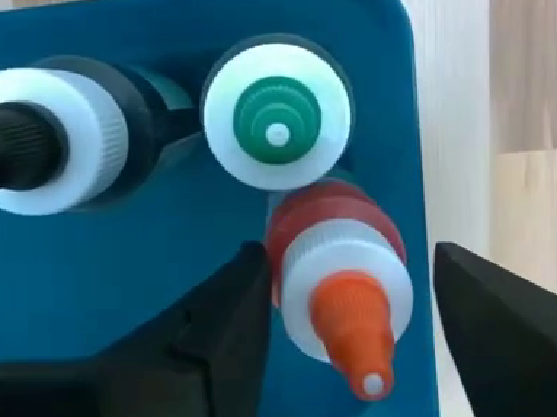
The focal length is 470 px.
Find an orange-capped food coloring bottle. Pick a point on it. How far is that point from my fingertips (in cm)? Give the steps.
Where the fingertips would meet: pixel (353, 258), depth ≈ 10.9 cm
Orange-capped food coloring bottle: pixel (333, 243), depth ≈ 9.0 cm
Forward = object depth - fingertip depth = 9.0 - 10.9 = -1.9 cm
Right of the fingertips ≈ -0.6 cm
Down from the fingertips ≈ -0.6 cm
Total distance = √(forward² + right² + down²) = √((-1.9)² + (-0.6)² + (-0.6)²) = 2.1 cm
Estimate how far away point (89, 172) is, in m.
0.085
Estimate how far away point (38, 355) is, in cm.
19.6
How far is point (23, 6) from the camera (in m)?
0.169
